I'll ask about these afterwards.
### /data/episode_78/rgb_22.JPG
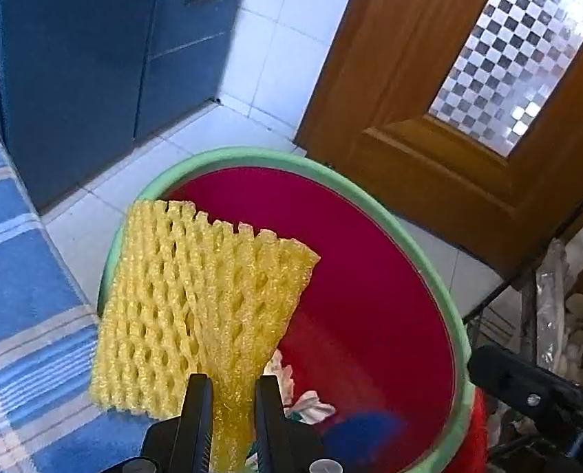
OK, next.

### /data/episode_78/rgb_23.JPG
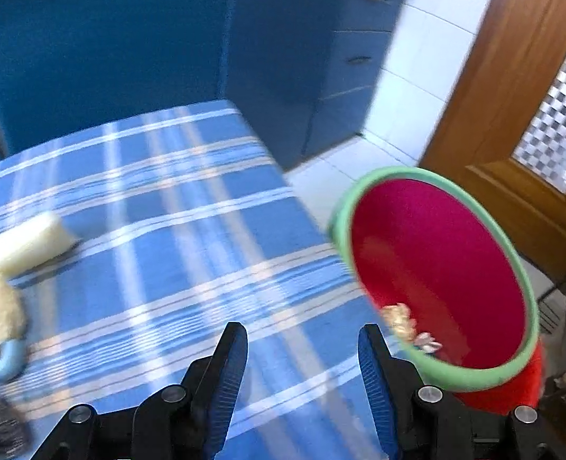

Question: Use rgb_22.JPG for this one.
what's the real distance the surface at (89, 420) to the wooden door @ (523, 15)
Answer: It's about 42.1 inches.

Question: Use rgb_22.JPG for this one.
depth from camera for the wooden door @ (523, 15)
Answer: It's about 30.6 inches away.

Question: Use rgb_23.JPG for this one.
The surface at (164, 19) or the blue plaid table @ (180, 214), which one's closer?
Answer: The blue plaid table @ (180, 214), it seems.

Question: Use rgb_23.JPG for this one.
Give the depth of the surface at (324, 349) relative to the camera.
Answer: About 7.6 inches from the camera.

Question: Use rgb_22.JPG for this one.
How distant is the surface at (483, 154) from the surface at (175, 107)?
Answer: Straight line: 33.0 inches.

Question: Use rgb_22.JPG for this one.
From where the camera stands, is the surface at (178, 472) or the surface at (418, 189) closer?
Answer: The closer one is the surface at (178, 472).

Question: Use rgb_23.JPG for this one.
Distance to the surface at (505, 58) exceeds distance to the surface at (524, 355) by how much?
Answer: Around 19.5 inches, I think.

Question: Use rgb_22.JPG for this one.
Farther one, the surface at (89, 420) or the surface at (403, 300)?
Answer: The surface at (403, 300) is the farther one.

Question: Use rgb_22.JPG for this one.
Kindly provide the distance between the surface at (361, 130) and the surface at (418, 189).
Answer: Looks like 8.9 inches.

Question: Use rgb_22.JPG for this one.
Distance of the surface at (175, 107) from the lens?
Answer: Depth: 44.1 inches.

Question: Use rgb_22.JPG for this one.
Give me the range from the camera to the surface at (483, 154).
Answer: Around 40.0 inches.

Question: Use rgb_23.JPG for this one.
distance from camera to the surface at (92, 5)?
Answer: It's roughly 13.7 inches from the lens.

